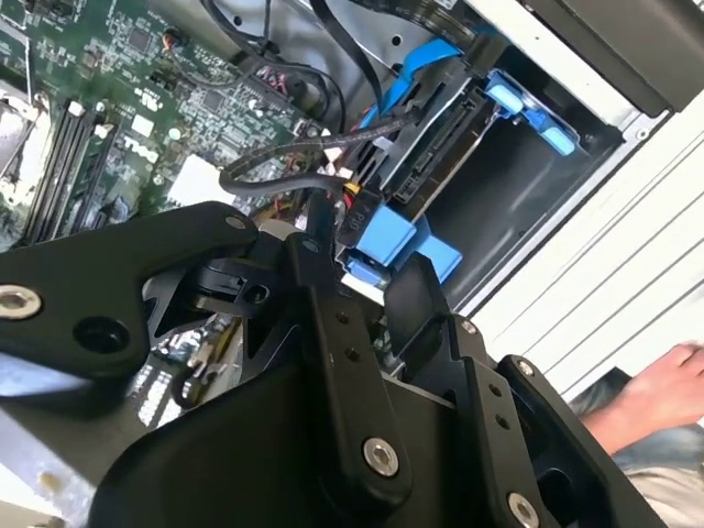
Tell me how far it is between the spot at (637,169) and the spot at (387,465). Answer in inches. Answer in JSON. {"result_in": 14.8}
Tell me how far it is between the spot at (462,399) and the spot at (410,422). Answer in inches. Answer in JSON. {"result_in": 0.6}
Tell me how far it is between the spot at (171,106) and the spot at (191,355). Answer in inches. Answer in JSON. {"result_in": 9.1}
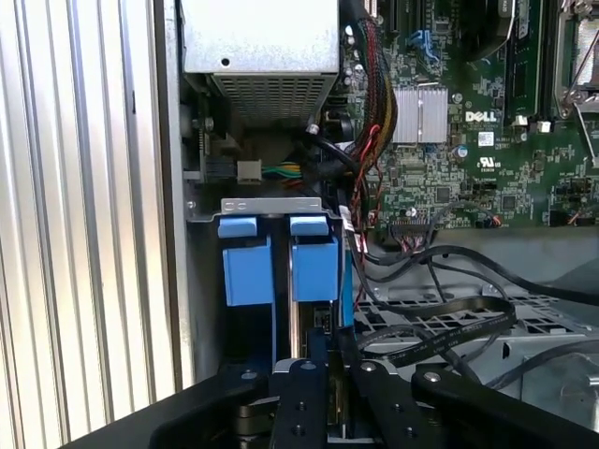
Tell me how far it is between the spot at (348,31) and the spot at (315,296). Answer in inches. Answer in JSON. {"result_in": 8.3}
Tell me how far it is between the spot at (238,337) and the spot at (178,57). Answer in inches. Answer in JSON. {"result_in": 7.5}
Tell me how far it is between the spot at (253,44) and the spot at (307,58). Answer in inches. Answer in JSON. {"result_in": 0.9}
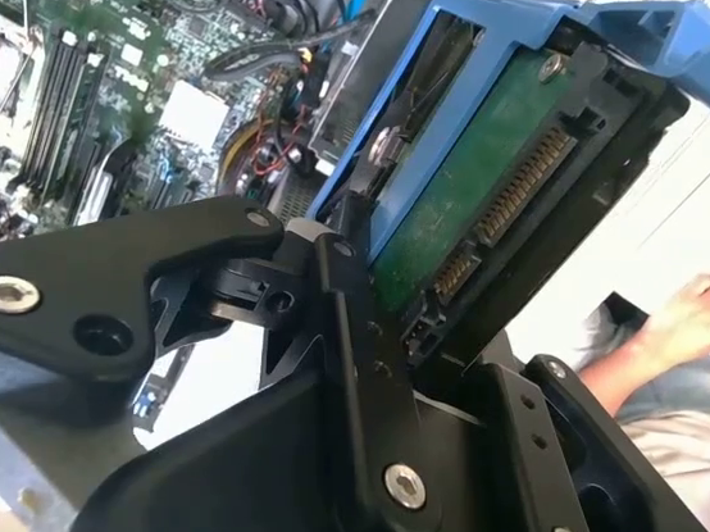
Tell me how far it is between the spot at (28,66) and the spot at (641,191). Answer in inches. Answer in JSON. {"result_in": 21.1}
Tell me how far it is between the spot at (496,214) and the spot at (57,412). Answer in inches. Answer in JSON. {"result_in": 3.1}
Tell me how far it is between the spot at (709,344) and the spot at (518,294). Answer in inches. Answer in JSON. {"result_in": 26.5}
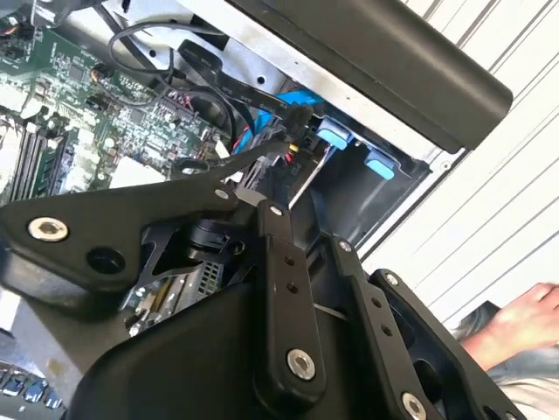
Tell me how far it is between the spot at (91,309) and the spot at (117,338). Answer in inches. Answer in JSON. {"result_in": 0.3}
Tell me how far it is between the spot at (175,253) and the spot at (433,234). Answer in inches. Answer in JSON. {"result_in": 13.7}
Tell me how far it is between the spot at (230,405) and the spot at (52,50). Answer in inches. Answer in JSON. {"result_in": 13.5}
